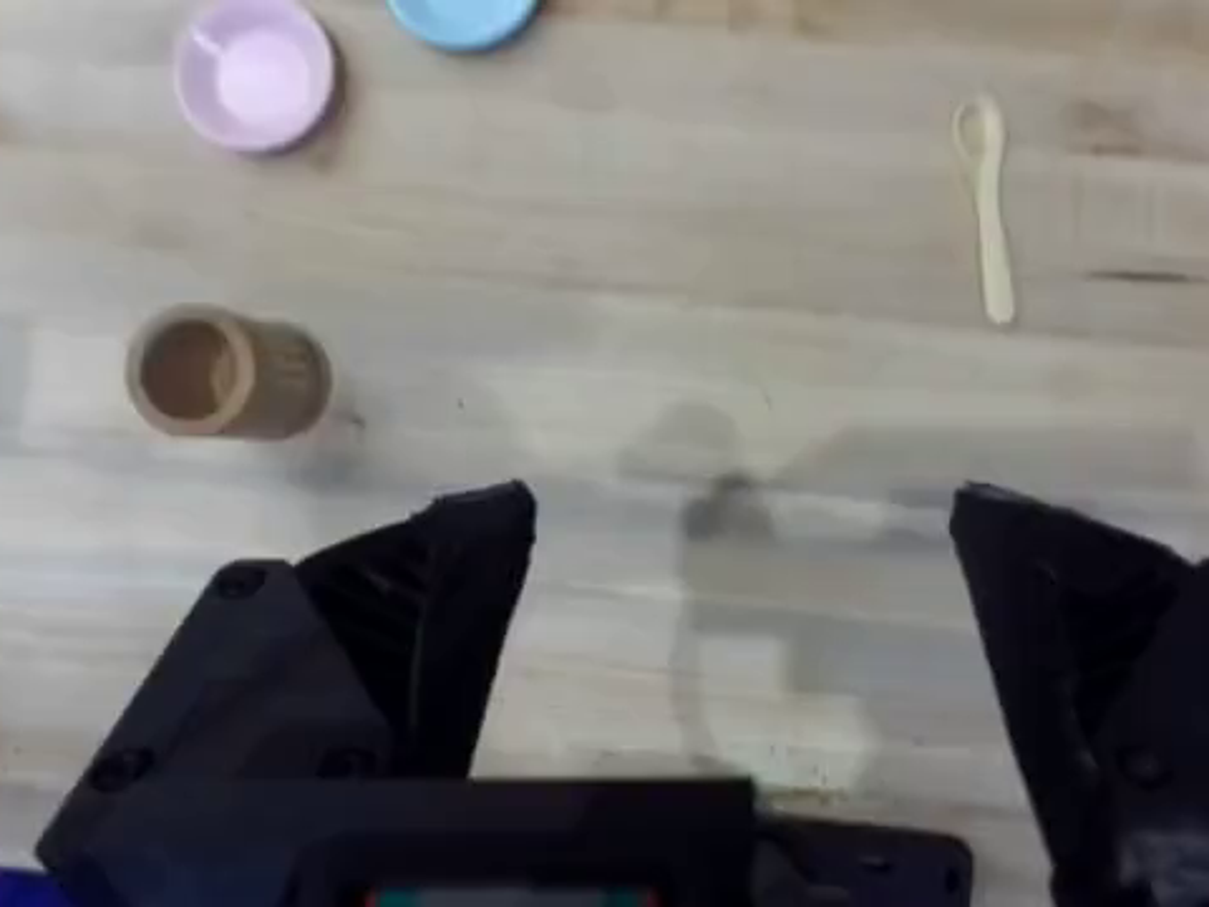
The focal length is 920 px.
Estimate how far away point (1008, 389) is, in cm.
44.4
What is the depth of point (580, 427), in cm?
44.9
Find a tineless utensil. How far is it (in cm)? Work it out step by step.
Pixel: (993, 202)
Opposite edges: (977, 97), (991, 320)
Span in pixels = √((991 - 977)² + (320 - 97)²) = 223 px
Real span ≈ 11.0 cm
Depth = focal length · real span / span in pixels = 920 · 11.0 / 223 = 45.4 cm
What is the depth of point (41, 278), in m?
0.458
